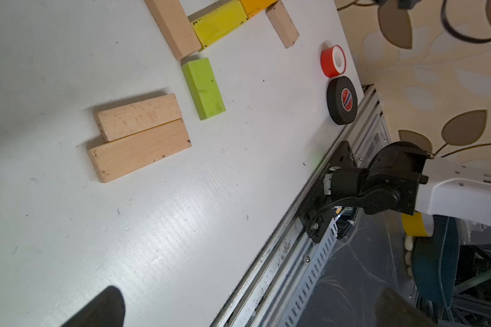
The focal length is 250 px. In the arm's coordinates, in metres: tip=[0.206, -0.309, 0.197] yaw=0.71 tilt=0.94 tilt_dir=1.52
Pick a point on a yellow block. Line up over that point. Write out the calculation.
Yellow block: at (224, 19)
Spot straight below the gripper: (112, 242)
Error right in the picture ≈ 0.098 m
Error up in the picture ≈ 0.236 m
Picture right, in the arm's axes = (cos(yaw), sin(yaw)) = (cos(0.71), sin(0.71)) = (0.758, 0.652)
Picture up, in the arm's axes = (-sin(yaw), cos(yaw)) = (-0.652, 0.758)
Move = error right · picture right + error up · picture up = 0.098 · (0.758, 0.652) + 0.236 · (-0.652, 0.758) = (-0.080, 0.243) m
Goal = tip + move = (0.206, -0.309) + (-0.080, 0.243) = (0.126, -0.066) m
Length of the move = √((-0.080)² + 0.243²) = 0.256 m
Already lined up (within 0.02 m)? 0.256 ≥ 0.02, so no
